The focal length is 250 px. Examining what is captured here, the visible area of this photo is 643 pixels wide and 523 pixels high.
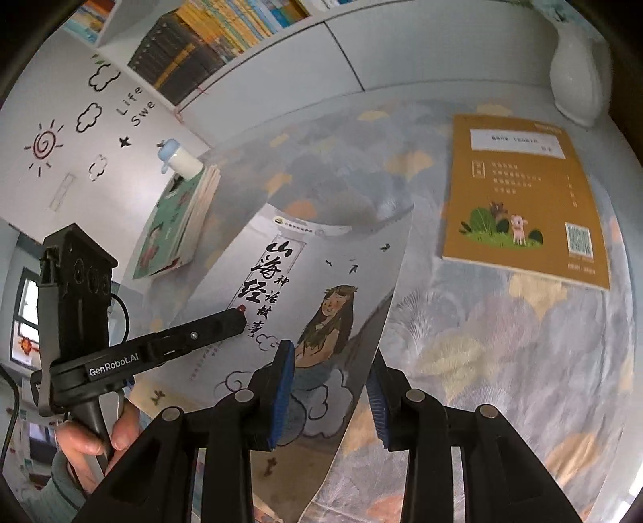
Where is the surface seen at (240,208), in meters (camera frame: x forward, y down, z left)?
(0.363, -0.119, 0.131)

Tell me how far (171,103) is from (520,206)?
80.2 centimetres

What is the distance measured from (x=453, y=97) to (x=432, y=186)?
21.2cm

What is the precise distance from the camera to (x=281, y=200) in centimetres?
31.8

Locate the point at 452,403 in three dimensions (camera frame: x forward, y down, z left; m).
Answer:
(0.147, 0.085, -0.092)

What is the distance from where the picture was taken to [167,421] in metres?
0.061

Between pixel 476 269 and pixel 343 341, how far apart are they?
0.125 m

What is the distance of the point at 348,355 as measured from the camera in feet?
0.415

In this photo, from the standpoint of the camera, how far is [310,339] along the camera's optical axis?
0.149 m

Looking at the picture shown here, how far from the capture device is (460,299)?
172 mm

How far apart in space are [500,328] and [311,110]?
50.0 cm

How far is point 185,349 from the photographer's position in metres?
0.135

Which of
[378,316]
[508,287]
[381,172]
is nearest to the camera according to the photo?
[378,316]

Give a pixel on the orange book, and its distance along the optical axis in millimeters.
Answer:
(523, 197), 162 millimeters

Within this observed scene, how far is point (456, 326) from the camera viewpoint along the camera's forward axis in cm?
16.6

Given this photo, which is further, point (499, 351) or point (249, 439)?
point (499, 351)

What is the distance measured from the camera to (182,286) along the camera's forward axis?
369 mm

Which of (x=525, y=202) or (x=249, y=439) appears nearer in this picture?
(x=249, y=439)
